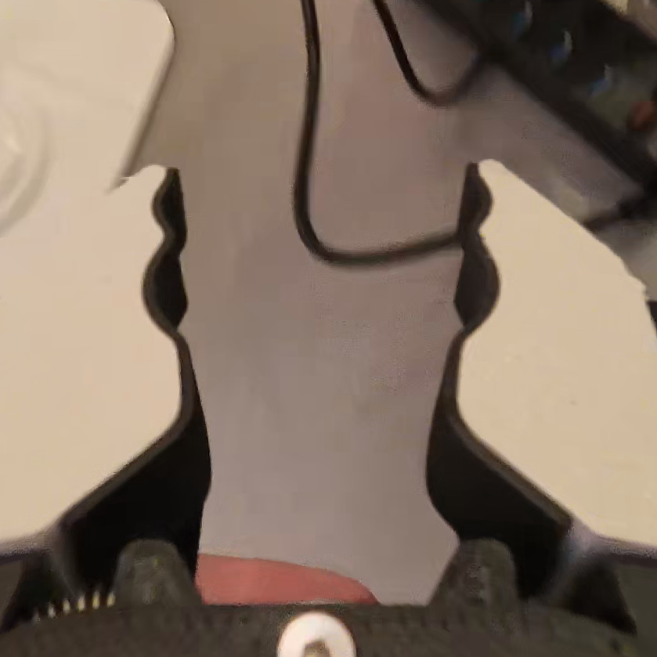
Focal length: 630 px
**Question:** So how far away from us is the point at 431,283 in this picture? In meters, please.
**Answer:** The camera is 0.275 m from the point at 431,283.

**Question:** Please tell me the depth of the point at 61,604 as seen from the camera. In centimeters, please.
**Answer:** Looks like 7.0 cm.

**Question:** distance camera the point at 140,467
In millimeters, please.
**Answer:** Around 70 mm.

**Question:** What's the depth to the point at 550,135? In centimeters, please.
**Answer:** Its depth is about 27.4 cm.

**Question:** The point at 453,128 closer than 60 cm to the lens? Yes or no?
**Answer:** Yes

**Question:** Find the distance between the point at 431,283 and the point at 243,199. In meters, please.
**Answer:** 0.097 m or so.

